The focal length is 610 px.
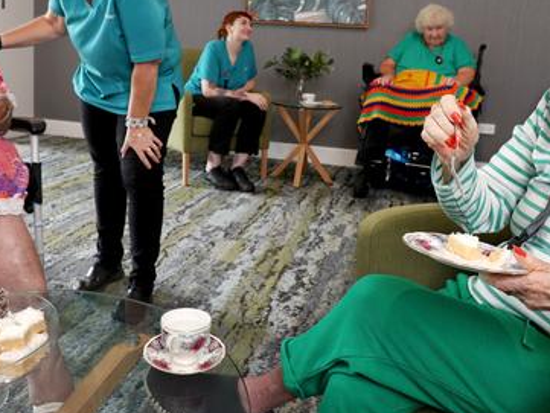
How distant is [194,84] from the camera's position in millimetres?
4115

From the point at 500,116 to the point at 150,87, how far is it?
348cm

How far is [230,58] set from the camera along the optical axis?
161 inches

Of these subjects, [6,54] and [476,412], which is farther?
[6,54]

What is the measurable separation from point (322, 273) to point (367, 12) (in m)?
2.70

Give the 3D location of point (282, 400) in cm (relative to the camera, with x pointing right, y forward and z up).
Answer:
(1, 113, -35)

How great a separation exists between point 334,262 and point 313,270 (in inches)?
5.9

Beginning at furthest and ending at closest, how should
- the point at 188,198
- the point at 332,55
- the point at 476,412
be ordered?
the point at 332,55
the point at 188,198
the point at 476,412

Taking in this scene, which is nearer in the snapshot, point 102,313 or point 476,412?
point 476,412

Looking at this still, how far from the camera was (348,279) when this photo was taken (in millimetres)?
2570

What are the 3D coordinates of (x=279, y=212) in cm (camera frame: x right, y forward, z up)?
(3, 353, -3)

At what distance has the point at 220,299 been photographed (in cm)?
231

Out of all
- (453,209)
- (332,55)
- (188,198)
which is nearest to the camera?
(453,209)

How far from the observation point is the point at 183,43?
16.7 feet

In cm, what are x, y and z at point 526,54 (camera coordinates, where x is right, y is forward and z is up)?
(188, 443, 114)

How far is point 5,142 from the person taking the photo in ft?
5.74

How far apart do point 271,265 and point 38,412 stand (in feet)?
5.62

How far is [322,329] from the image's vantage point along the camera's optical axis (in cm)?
108

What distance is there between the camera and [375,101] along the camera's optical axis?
12.7 feet

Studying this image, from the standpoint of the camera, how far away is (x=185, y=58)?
4585 millimetres

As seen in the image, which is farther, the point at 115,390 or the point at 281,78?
the point at 281,78

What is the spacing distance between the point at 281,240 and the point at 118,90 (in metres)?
1.30

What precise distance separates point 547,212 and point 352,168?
12.4 feet
